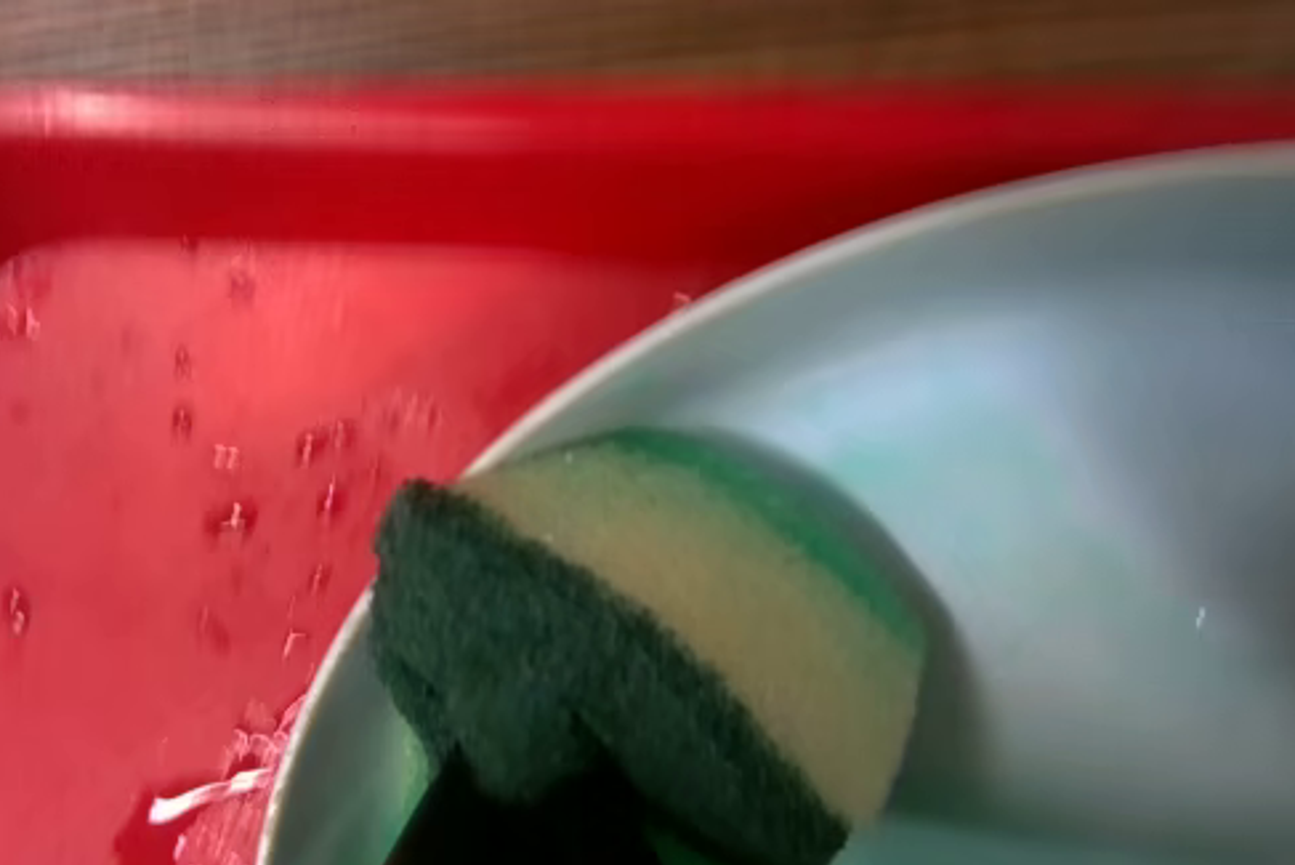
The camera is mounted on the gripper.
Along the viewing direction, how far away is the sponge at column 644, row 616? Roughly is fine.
77 millimetres

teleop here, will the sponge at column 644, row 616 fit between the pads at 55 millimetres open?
yep

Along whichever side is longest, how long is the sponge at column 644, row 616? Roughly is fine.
57 millimetres

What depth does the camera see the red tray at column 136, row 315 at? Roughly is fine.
110 millimetres

